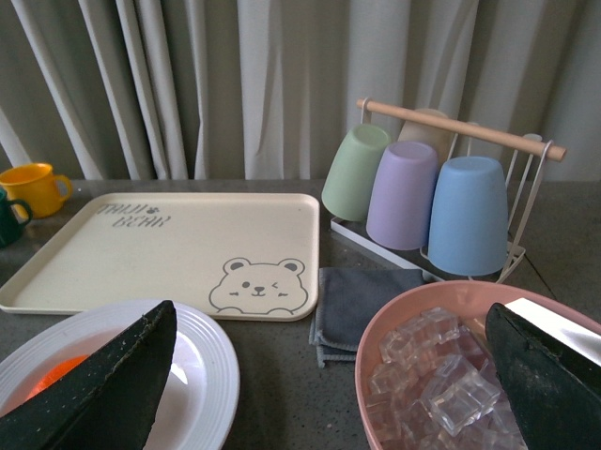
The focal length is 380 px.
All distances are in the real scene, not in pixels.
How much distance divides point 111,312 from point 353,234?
0.309 metres

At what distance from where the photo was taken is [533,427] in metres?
0.083

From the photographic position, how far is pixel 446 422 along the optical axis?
252 mm

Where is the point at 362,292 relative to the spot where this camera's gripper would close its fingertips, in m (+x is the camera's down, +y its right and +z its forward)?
(0.049, 0.061, 0.321)

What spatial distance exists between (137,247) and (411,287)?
0.370 m

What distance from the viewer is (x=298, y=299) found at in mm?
428

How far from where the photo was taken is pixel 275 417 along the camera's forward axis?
12.39 inches

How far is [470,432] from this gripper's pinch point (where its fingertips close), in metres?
0.216

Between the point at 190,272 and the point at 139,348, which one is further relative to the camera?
the point at 190,272

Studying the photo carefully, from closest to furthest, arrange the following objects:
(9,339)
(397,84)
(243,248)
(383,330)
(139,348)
(139,348) → (383,330) → (9,339) → (243,248) → (397,84)

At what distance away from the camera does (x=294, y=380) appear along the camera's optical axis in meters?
0.345

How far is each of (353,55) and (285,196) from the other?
242 mm

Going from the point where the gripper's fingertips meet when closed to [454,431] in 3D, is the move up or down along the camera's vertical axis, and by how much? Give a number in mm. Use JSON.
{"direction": "down", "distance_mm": 112}

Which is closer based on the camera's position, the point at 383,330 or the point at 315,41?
the point at 383,330

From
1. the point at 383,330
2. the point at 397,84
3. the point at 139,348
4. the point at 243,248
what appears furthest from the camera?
the point at 397,84

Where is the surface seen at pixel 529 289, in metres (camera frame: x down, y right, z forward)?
(0.071, 0.271, 0.441)

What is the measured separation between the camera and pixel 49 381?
295 mm

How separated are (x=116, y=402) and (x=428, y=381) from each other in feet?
0.867

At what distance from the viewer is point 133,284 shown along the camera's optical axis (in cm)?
45.8

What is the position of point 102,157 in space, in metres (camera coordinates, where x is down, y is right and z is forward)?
(-0.136, -0.377, 0.708)

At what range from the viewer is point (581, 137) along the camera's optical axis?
623 mm

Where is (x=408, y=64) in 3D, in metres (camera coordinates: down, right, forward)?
(-0.246, 0.161, 0.553)

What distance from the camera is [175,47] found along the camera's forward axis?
23.00 inches

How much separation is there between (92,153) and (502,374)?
2.491ft

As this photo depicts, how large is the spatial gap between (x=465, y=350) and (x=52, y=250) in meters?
0.531

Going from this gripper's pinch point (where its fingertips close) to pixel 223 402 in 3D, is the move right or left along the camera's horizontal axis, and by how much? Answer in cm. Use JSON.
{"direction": "left", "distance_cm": 6.9}

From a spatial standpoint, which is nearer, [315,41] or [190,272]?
[190,272]
